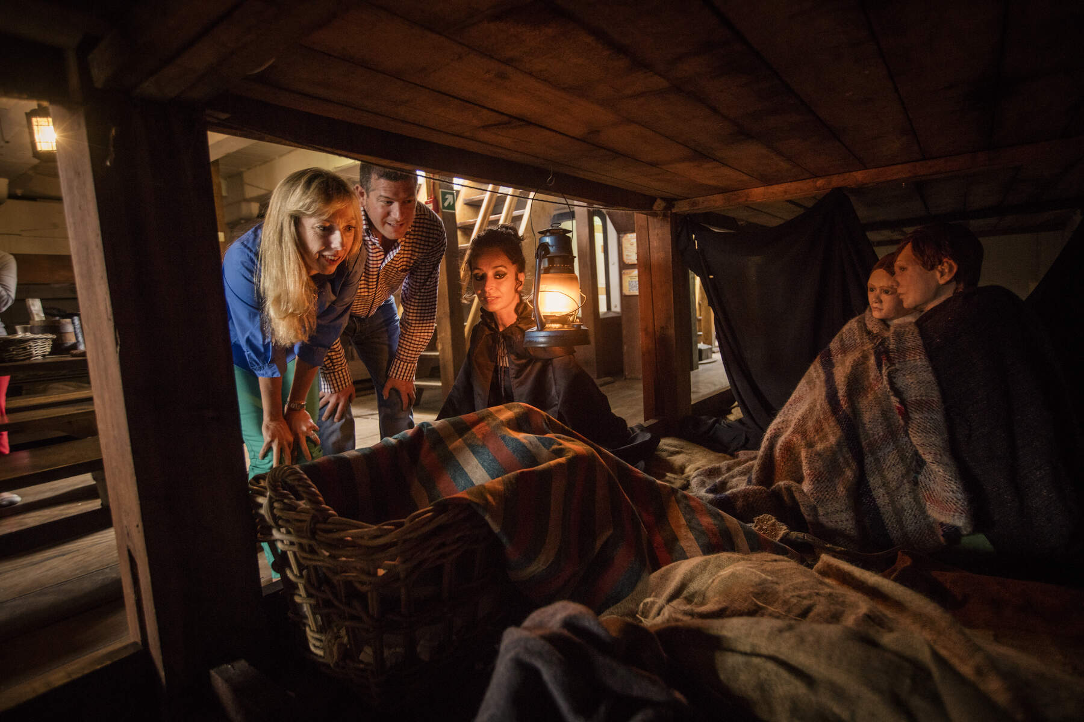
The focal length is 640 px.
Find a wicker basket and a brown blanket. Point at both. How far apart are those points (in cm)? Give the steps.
Wicker basket: pixel (386, 588), depth ≈ 98.9 cm
Brown blanket: pixel (854, 449), depth ≈ 171.7 cm
Gap across the image ≈ 109.0 cm
Depth gap = 171.7 - 98.9 = 72.8 cm
Total distance = √(gap across the image² + depth gap²) = √(109.0² + 72.8²) = 131.1 cm
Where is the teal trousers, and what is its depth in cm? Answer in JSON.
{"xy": [257, 416], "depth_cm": 179.2}
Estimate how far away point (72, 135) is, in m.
0.992
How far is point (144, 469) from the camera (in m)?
1.029
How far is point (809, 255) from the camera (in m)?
2.528
